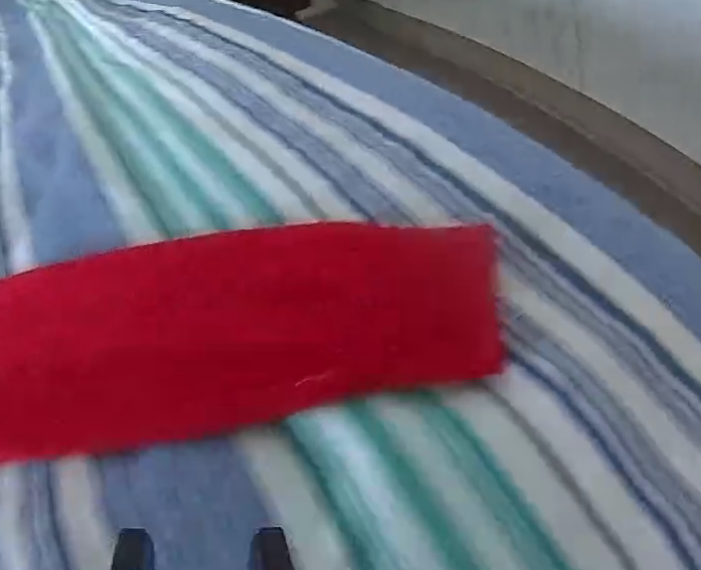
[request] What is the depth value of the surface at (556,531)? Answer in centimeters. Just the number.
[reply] 15.0
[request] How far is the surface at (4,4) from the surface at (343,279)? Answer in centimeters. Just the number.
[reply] 118.5
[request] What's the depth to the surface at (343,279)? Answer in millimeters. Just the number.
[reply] 234
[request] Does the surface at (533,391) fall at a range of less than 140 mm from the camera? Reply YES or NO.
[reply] NO
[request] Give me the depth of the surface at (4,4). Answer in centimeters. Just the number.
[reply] 102.4
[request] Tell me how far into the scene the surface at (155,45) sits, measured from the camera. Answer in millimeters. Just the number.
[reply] 484
